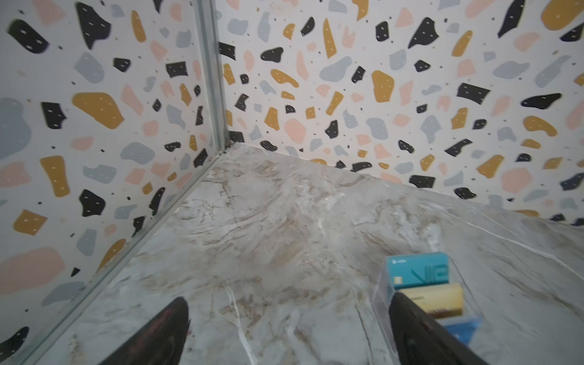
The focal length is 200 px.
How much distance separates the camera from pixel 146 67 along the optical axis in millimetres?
335

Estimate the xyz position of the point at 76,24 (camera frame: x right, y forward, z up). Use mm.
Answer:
(-250, 245, 186)

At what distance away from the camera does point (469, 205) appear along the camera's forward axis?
460 millimetres

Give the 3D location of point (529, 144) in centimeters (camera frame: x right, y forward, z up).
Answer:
(47.4, 40.4, 8.9)

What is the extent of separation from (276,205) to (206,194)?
0.139 m

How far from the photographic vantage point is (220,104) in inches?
19.90

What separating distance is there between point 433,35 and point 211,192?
47.8 cm

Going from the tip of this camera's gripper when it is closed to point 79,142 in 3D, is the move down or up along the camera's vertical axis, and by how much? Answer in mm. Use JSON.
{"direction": "up", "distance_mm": 113}

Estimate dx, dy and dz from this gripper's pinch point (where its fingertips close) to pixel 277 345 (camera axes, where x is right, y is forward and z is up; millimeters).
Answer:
(-12, 151, -120)

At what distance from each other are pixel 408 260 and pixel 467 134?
0.331 metres

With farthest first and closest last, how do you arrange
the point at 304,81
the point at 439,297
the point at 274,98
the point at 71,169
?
the point at 274,98 > the point at 304,81 > the point at 71,169 > the point at 439,297

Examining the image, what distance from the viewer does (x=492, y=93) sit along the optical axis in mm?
374

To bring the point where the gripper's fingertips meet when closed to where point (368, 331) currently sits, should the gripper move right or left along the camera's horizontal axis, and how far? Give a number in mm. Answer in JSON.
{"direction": "right", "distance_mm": 104}

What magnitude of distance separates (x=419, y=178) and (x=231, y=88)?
19.68 inches

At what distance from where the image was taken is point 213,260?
0.313 metres

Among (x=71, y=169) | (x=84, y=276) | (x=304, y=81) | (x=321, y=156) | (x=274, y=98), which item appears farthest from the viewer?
(x=321, y=156)

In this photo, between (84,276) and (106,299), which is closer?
(106,299)

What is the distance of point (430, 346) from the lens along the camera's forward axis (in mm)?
68

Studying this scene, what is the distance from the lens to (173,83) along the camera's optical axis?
39.1cm

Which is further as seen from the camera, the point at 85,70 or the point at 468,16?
the point at 468,16

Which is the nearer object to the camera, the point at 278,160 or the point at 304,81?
the point at 304,81

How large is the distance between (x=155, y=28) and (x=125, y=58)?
0.078 metres

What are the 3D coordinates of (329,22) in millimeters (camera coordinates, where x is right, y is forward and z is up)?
(75, 376, 289)

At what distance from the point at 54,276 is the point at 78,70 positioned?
25.1 centimetres

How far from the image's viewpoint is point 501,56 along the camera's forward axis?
1.129 ft

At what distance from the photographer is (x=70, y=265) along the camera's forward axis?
0.950 feet

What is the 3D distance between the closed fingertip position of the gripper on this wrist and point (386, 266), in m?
0.212
